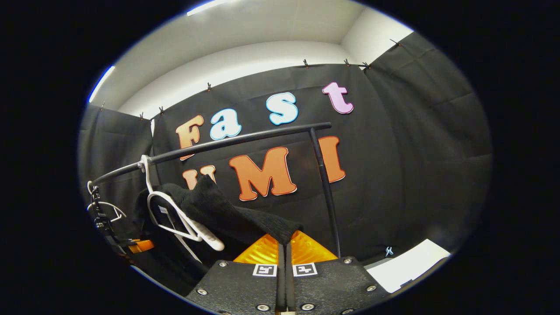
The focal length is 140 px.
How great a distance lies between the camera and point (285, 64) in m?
1.09

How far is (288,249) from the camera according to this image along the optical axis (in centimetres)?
9.2

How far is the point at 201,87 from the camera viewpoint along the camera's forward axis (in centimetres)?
105.7

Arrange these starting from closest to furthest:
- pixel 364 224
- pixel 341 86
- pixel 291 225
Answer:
1. pixel 291 225
2. pixel 364 224
3. pixel 341 86

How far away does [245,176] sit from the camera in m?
0.88

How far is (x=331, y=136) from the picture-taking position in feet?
2.94

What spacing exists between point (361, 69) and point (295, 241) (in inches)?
68.16

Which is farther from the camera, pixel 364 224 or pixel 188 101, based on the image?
pixel 188 101

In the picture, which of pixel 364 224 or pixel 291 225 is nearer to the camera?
pixel 291 225

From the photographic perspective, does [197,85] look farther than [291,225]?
Yes

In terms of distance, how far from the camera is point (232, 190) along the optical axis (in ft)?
2.90

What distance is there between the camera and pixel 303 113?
3.050ft

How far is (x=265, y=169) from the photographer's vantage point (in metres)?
0.88

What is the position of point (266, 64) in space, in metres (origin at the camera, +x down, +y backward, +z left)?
(-1.112, -1.090, 0.156)

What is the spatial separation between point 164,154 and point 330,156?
87.5cm

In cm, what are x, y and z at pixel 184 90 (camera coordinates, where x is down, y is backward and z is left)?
(-89.2, -107.1, 108.3)

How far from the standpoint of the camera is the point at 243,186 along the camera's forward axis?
0.88m

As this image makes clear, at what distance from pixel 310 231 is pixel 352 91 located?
1.32m

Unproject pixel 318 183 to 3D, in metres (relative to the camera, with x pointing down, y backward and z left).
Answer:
(0.162, -0.863, -0.233)

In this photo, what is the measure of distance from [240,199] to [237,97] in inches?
35.20

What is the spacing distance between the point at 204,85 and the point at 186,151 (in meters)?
1.31

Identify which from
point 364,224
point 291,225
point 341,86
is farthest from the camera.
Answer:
point 341,86

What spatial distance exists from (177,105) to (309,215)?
1.68 metres
